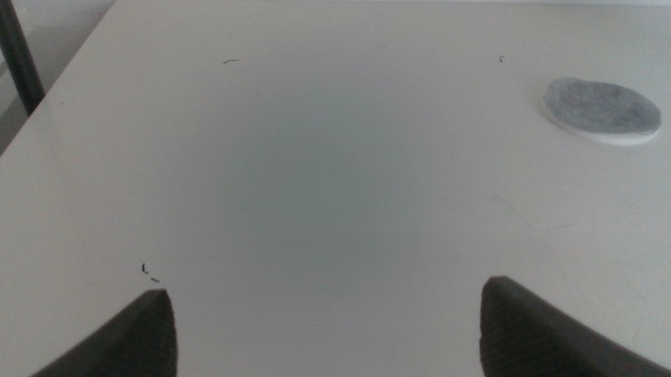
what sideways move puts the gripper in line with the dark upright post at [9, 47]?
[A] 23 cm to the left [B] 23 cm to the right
[A]

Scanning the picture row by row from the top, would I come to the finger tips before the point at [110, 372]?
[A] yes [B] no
[A]

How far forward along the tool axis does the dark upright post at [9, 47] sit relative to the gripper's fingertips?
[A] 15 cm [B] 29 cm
[B]

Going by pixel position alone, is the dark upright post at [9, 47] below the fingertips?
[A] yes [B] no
[B]

